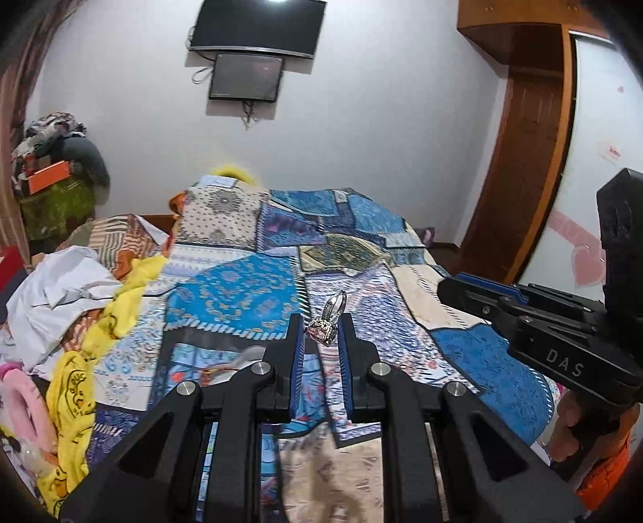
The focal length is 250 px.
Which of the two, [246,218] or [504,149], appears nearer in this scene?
[246,218]

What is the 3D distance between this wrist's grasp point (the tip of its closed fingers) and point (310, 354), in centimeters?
20.6

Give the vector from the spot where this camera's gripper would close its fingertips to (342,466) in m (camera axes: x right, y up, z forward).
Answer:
(0.017, -0.142, 0.026)

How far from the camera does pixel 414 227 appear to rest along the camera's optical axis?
79.15 inches

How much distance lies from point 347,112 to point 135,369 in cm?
160.1

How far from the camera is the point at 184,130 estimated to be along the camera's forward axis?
114.5cm

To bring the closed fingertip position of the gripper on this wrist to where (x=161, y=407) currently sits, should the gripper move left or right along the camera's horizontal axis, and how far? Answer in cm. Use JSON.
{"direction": "left", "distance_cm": 4.9}

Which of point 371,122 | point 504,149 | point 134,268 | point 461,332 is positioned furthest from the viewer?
point 504,149

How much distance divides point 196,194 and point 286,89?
0.997 meters

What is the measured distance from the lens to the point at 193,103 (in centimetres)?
107.3

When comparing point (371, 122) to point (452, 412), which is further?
point (371, 122)

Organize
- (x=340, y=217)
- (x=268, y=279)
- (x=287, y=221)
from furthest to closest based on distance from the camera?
1. (x=340, y=217)
2. (x=287, y=221)
3. (x=268, y=279)

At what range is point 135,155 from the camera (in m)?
1.099

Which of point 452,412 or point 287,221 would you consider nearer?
point 452,412

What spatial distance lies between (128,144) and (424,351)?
1.738 meters

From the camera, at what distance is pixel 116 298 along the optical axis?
1.168ft

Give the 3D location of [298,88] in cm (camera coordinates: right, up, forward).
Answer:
(-14.0, 100.7, 120.4)

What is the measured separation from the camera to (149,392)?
0.216 meters

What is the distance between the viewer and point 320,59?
1.125 metres

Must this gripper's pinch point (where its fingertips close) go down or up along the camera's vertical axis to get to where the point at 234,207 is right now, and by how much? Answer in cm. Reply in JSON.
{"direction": "up", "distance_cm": 17.9}

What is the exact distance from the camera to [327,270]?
475 millimetres

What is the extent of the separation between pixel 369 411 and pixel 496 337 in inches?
16.07

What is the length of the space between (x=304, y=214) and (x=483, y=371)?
27.80 inches

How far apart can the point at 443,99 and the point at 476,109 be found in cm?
40.4

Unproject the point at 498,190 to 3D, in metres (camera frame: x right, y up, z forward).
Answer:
(1.494, 0.588, 1.648)

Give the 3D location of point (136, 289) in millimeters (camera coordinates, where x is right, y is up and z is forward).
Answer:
(-370, -59, 386)

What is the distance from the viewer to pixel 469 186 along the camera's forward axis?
1922 mm
